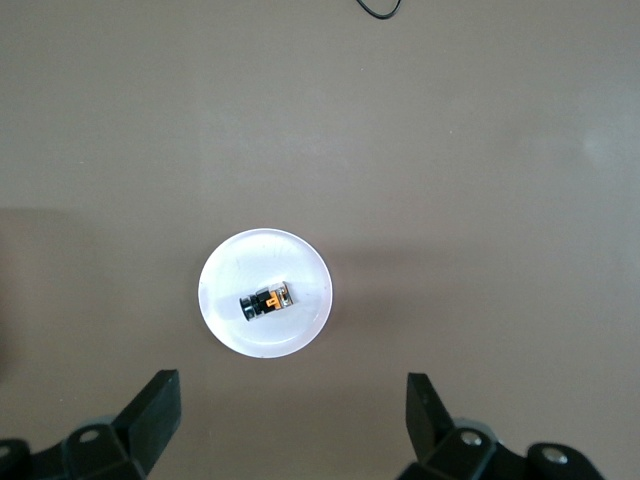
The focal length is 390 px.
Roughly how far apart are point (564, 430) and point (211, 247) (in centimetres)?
61.5

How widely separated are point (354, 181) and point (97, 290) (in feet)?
1.292

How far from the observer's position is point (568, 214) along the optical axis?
22.14 inches

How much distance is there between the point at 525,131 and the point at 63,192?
64.7cm

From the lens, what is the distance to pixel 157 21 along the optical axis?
0.502 meters

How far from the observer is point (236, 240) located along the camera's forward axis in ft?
1.746

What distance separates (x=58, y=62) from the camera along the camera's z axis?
50.2 centimetres

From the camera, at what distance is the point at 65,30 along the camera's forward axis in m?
0.498

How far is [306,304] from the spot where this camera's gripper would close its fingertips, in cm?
39.2

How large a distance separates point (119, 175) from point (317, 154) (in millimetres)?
272

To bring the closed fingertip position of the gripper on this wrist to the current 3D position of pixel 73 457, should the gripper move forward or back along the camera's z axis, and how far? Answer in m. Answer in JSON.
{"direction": "back", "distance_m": 0.066}

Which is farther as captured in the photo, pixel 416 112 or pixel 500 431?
pixel 500 431

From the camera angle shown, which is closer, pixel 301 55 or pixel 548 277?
pixel 301 55

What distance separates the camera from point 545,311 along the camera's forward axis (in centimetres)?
57.9

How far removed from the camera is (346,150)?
0.535 metres

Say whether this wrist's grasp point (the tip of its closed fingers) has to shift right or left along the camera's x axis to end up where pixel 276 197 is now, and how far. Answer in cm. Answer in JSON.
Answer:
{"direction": "left", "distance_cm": 5.3}

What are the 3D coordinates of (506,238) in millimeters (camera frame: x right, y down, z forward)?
(269, -5, 563)

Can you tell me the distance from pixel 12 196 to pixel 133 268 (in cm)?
18.6

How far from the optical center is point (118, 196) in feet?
1.733

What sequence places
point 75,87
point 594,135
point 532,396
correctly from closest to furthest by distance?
point 75,87, point 594,135, point 532,396

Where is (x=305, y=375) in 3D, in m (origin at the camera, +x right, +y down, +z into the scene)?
(-0.025, 0.198, 0.574)

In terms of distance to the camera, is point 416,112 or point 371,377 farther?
point 371,377

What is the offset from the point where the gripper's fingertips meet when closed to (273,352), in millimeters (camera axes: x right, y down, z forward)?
(-59, 98, 389)

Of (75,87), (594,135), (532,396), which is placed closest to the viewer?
(75,87)

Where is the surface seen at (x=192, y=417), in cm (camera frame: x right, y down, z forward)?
(-19.4, 26.2, 57.4)

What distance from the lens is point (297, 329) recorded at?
1.832 feet

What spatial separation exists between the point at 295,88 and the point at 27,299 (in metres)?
0.477
